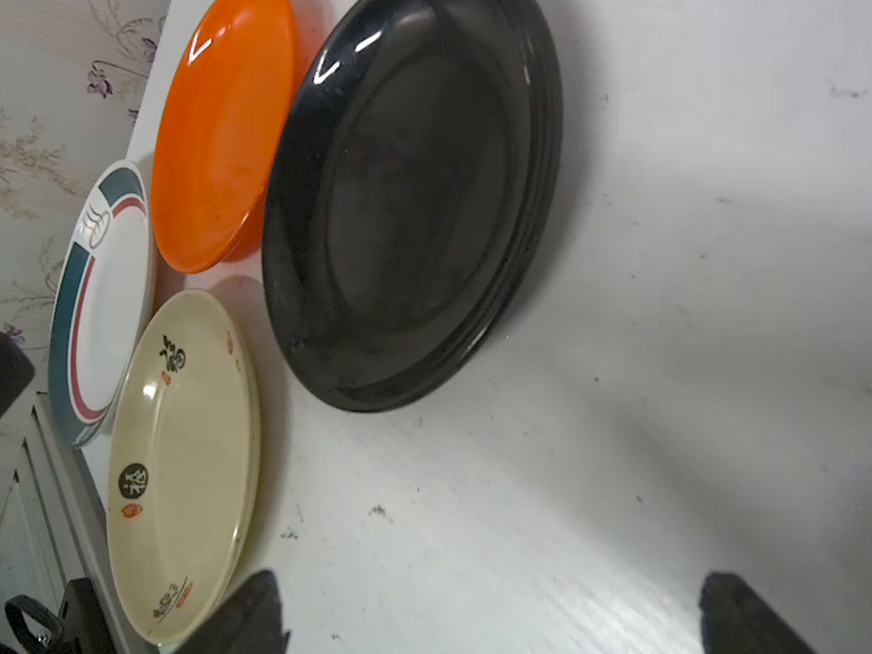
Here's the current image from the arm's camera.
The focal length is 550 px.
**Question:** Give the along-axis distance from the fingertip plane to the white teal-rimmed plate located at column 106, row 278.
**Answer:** about 30.2 cm

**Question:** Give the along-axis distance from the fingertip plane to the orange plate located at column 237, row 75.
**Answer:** about 25.3 cm

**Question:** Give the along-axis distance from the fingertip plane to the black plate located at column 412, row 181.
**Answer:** about 13.7 cm

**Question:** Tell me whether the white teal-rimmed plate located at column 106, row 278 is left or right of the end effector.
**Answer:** left

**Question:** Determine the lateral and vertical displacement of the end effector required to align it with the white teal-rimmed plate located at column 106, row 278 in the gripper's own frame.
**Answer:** left: 27.9 cm, then down: 8.8 cm

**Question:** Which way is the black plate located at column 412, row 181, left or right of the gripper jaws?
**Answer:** left

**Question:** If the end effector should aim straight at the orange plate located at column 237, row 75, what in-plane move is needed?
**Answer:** left: 13.5 cm, then up: 4.9 cm

